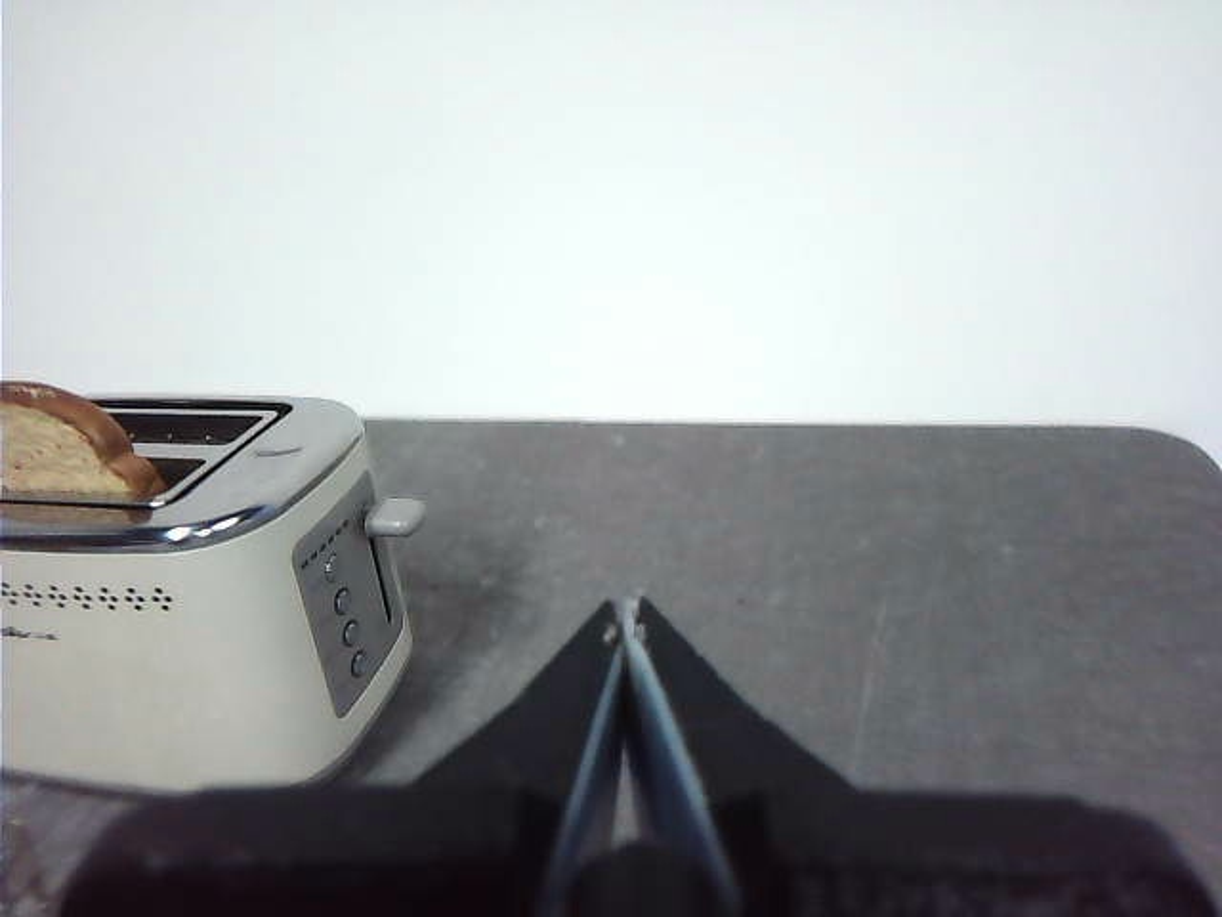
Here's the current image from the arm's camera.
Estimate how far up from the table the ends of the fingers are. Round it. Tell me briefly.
I'd estimate 28 cm.
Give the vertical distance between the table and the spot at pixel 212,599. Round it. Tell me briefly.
Its height is 14 cm.
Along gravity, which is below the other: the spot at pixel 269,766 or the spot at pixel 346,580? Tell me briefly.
The spot at pixel 269,766 is lower.
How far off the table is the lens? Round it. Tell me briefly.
The camera is at 36 cm.
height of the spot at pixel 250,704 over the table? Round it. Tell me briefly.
It's 8 cm up.
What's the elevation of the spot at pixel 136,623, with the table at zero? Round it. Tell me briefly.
Its height is 13 cm.
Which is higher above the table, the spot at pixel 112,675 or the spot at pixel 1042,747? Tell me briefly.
It's the spot at pixel 112,675.
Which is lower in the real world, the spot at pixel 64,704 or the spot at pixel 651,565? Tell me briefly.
The spot at pixel 651,565 is lower.
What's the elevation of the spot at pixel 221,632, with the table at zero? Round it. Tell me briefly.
Its height is 12 cm.
